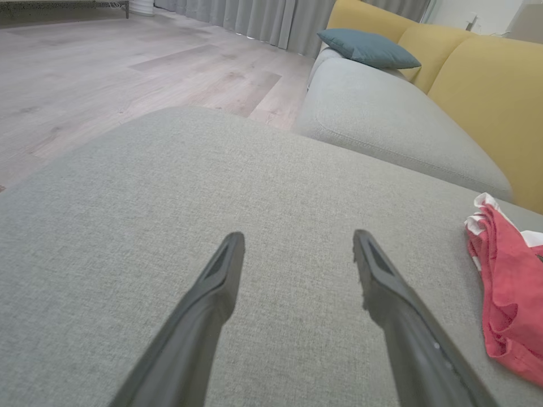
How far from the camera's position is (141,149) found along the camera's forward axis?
0.319 meters

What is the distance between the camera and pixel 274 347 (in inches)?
6.68

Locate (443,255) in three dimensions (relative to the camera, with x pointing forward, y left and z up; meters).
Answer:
(0.260, -0.173, -0.052)

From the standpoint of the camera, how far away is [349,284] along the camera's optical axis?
0.214 metres

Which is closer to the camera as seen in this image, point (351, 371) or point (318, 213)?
point (351, 371)

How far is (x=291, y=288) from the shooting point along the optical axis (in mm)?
203

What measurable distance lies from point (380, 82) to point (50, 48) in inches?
67.14

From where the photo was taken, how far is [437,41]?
151.4 cm

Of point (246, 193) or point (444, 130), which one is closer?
point (246, 193)

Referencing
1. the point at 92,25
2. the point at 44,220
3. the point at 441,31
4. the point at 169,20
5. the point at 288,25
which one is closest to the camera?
the point at 44,220

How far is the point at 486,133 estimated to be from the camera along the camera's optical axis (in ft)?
2.789

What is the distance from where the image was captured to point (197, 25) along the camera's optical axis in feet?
10.489

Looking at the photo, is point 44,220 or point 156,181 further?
point 156,181

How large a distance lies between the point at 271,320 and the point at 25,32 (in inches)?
90.32

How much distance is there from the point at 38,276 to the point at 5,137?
97.7 cm

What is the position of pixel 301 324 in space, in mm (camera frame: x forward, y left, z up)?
(183, -20, -83)

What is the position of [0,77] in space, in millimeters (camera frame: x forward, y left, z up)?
(1161, 1089, 508)

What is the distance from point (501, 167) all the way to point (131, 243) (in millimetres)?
939

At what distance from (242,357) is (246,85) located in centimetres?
189.7

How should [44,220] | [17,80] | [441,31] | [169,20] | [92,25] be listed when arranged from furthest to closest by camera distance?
1. [169,20]
2. [92,25]
3. [441,31]
4. [17,80]
5. [44,220]

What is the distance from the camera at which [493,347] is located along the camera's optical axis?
0.187 meters

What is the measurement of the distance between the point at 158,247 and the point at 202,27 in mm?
3545

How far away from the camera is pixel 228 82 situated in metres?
1.805
